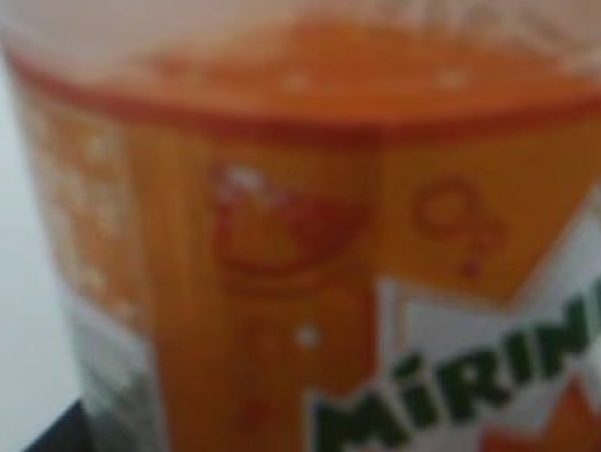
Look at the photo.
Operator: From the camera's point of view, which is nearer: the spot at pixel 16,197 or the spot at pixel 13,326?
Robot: the spot at pixel 13,326
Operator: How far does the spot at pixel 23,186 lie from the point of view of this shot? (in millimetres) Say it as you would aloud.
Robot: three hundred forty-two millimetres
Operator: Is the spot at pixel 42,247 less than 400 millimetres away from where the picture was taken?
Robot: yes
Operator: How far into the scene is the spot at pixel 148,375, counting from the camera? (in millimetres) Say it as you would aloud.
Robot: eighty-three millimetres
